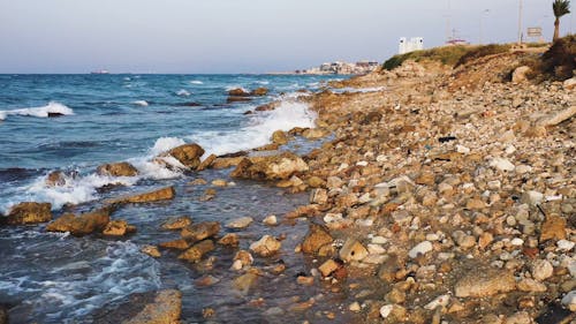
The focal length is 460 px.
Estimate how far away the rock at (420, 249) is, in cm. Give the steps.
Opposite edges: (408, 255), (431, 243)
True span ≈ 34.6 cm
Span in the image = √((431 - 408)² + (255 - 243)²) = 26 px
Distance from the camera = focal length × true span / span in the image = 460 × 34.6 / 26 = 612.2 cm
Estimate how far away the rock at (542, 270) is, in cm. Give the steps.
Opposite edges: (531, 270), (553, 270)
True span ≈ 23.6 cm
Span in the image = 553 - 531 = 22 px
Distance from the camera = focal length × true span / span in the image = 460 × 23.6 / 22 = 493.5 cm
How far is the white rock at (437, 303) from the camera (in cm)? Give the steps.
Opposite edges: (423, 306), (450, 298)
True span ≈ 28.6 cm
Span in the image = √((450 - 423)² + (306 - 298)²) = 28 px
Distance from the camera = focal length × true span / span in the image = 460 × 28.6 / 28 = 469.9 cm
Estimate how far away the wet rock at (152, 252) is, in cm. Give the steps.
Opposite edges: (141, 248), (161, 255)
True span ≈ 33.2 cm
Span in the image = √((161 - 141)² + (255 - 248)²) = 21 px
Distance from the camera = focal length × true span / span in the image = 460 × 33.2 / 21 = 727.2 cm
